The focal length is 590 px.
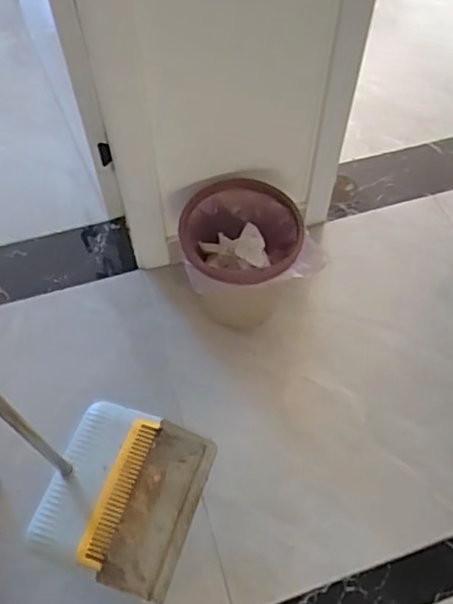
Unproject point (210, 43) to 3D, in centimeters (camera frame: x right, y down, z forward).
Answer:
(-3.3, -53.1, 118.3)

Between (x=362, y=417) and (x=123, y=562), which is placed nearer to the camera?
(x=123, y=562)

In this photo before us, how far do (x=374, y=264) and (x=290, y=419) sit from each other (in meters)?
0.457

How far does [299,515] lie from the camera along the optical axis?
1.207 metres

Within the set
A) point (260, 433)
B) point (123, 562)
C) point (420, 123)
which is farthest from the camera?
point (420, 123)

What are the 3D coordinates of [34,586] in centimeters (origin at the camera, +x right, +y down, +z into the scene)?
(-34.7, 51.2, 114.0)

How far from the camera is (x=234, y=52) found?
1196 mm

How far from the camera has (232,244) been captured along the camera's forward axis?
1254 millimetres

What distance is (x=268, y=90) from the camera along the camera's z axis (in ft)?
4.236

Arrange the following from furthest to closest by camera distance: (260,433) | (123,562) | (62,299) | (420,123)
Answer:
(420,123), (62,299), (260,433), (123,562)

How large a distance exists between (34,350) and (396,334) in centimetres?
83.7

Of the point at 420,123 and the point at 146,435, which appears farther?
the point at 420,123

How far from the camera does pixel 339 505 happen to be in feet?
3.962

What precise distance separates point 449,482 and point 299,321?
455 mm

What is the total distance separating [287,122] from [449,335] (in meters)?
0.644

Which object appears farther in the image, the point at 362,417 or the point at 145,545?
the point at 362,417

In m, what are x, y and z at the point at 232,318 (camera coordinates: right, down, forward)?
(0.014, 0.038, 1.395)

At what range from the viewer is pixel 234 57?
1206 mm

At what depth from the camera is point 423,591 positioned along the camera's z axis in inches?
44.36

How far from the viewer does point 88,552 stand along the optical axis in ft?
3.281

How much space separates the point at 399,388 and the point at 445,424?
0.393 feet

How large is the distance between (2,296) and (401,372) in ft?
3.112

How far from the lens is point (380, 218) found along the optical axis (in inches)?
60.34
